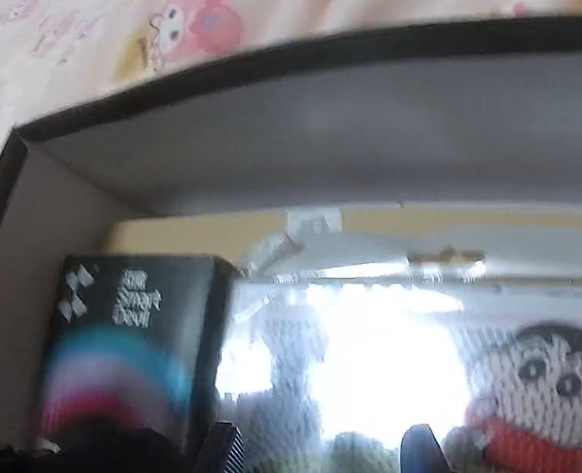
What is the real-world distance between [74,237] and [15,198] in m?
0.04

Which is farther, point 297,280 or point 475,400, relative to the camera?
point 297,280

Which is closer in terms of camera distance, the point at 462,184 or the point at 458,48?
the point at 458,48

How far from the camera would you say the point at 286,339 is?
0.17 m

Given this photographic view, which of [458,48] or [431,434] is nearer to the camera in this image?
[431,434]

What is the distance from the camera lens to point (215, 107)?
0.556ft

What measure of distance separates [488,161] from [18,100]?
511 mm

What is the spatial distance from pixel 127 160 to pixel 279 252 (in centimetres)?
8.6

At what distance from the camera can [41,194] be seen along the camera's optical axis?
0.724 feet

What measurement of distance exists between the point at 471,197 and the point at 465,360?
2.93 inches

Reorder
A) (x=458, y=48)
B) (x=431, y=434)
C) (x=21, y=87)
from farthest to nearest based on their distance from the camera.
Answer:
1. (x=21, y=87)
2. (x=458, y=48)
3. (x=431, y=434)

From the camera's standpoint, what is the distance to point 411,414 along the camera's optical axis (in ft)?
0.46

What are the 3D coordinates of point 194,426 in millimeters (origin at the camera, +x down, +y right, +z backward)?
(71, -38, -169)

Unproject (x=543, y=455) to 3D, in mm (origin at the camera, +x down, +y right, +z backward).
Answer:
(63, 75, -116)

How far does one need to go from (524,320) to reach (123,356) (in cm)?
15.7

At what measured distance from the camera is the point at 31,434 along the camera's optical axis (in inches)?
7.91

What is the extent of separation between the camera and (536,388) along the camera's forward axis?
0.13 meters

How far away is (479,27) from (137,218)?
0.665ft

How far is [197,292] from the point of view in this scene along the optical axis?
0.19 m

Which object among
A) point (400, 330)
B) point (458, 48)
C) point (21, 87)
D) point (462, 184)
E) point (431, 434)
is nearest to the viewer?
point (431, 434)

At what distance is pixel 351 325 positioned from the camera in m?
0.16

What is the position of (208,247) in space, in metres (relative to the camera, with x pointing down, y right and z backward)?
(0.005, -0.038, -0.218)

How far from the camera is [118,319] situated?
19.8cm
